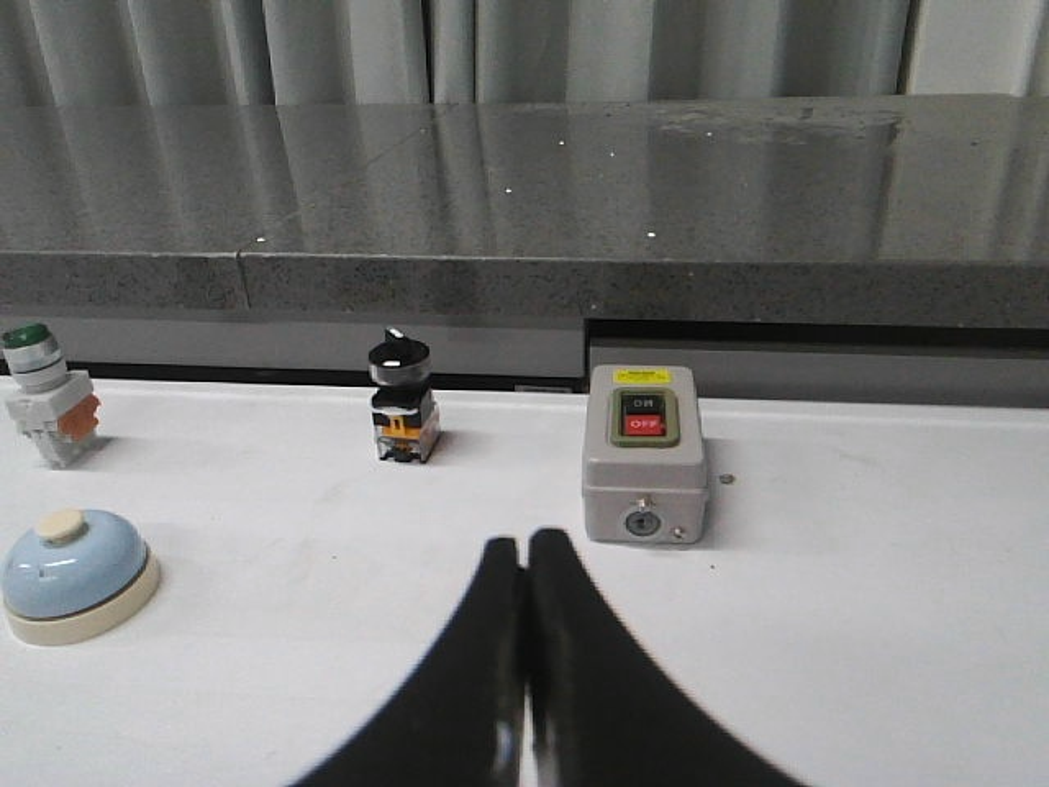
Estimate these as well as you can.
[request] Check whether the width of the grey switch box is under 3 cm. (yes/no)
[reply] No
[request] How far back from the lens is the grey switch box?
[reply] About 37.9 cm
